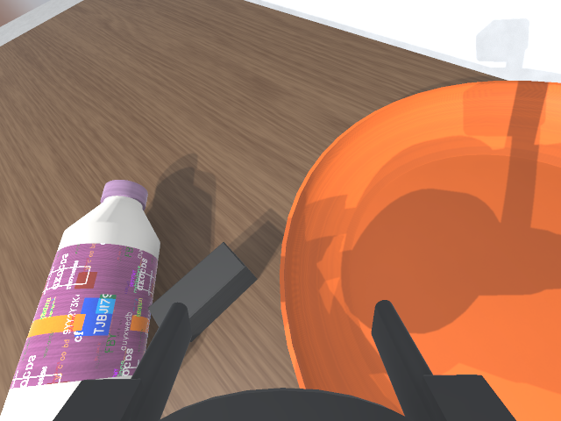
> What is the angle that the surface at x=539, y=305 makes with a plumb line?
90 degrees
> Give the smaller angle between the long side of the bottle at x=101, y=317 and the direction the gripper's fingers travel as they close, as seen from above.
85 degrees
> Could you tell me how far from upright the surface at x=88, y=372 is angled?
47 degrees
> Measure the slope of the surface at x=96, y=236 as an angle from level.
22 degrees
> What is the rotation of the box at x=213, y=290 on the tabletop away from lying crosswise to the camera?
43 degrees
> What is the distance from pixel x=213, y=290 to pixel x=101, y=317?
5.8 cm
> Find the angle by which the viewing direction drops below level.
60 degrees
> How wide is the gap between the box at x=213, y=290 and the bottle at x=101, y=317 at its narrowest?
0.5 cm
